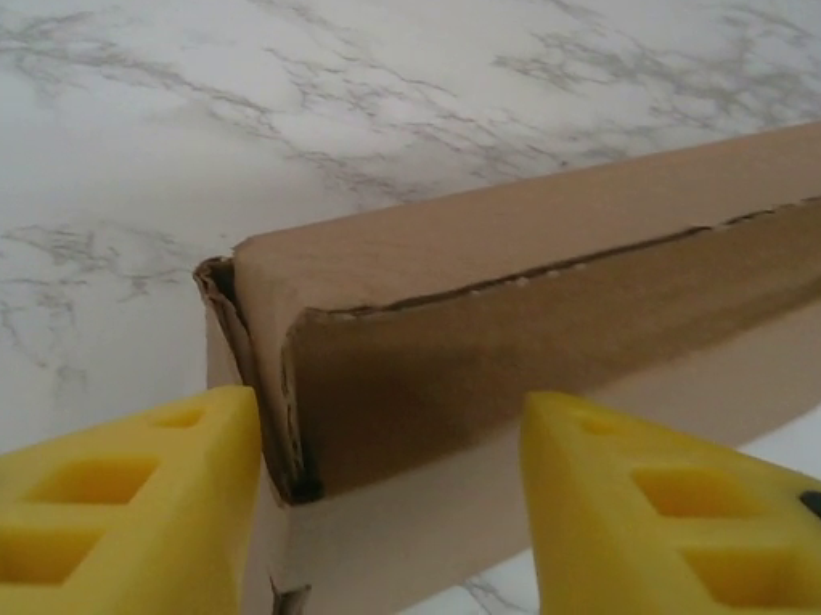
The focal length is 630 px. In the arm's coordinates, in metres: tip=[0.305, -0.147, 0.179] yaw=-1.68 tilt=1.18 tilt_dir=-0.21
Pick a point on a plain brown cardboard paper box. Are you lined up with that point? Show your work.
Plain brown cardboard paper box: at (704, 289)
Going straight down, the gripper lands at: (391, 424)
Gap right in the image ≈ 0.062 m
Gap up in the image ≈ 0.032 m
Image right, in the arm's axes = (cos(yaw), sin(yaw)) = (cos(-1.68), sin(-1.68)) = (-0.109, -0.994)
Image up, in the arm's axes = (-sin(yaw), cos(yaw)) = (0.994, -0.109)
Move = gap right × image right + gap up × image up = 0.062 × (-0.109, -0.994) + 0.032 × (0.994, -0.109) = (0.025, -0.065) m
New position = tip + move = (0.305, -0.147) + (0.025, -0.065) = (0.330, -0.212) m
Length of the move = √(0.025² + (-0.065)²) = 0.070 m
Lined up (within 0.02 m)? 0.070 ≥ 0.02, so no
